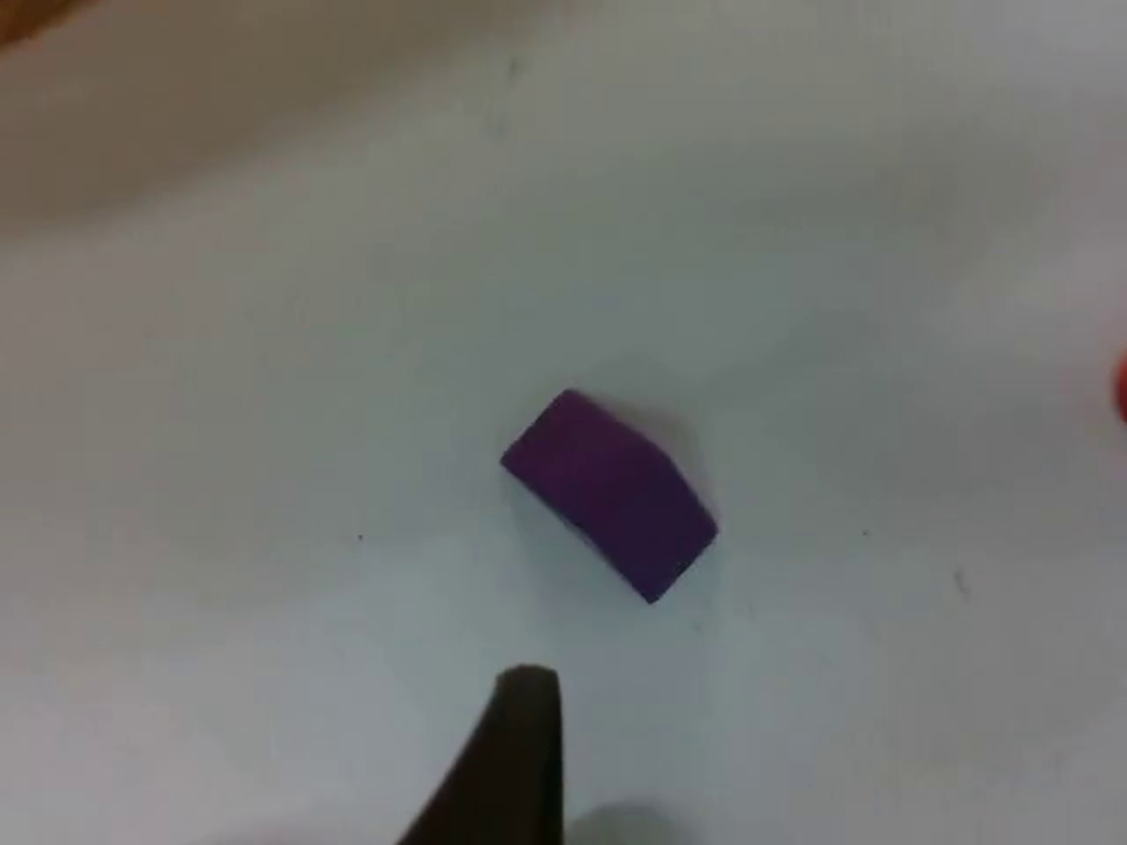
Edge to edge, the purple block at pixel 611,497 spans 3.1 centimeters.
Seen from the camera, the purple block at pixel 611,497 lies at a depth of 28.7 centimeters.
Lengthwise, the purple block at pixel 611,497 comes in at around 6.0 centimeters.
